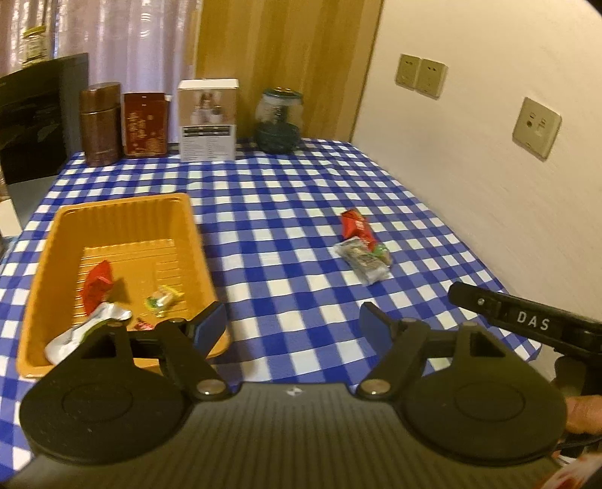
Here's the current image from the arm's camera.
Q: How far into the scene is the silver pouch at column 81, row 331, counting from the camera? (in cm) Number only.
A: 21.6
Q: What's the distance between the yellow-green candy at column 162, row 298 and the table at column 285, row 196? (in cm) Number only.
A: 32.7
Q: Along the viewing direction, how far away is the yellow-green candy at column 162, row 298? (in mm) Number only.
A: 305
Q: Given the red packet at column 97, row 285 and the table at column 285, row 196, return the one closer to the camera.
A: red packet
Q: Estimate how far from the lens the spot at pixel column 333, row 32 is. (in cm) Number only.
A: 63.5
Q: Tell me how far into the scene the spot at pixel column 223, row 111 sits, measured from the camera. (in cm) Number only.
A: 56.5
